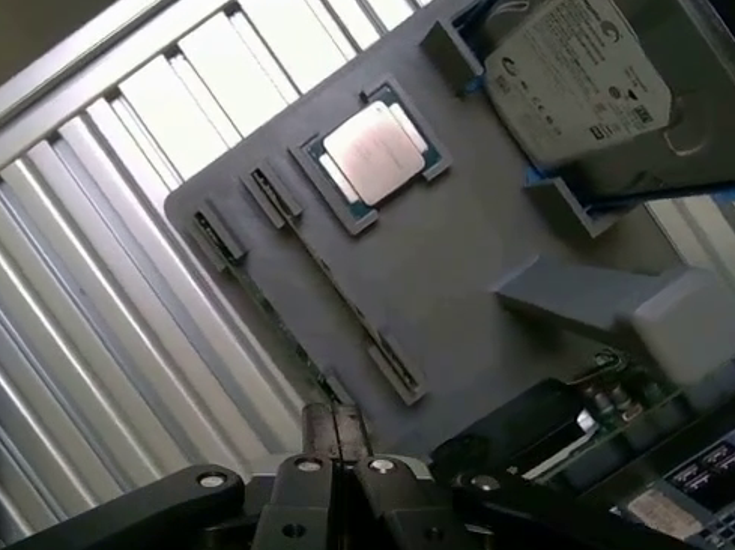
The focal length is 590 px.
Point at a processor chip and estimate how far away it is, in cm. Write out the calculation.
Pixel: (372, 155)
Opposite edges: (335, 182), (412, 124)
Size in the image = √((412 - 335)² + (182 - 124)²) = 96 px
Actual size ≈ 4.9 cm
Distance from the camera = focal length × actual size / size in the image = 590 × 4.9 / 96 = 30.1 cm
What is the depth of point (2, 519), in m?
0.332
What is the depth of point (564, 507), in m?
0.094
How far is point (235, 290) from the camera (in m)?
0.322
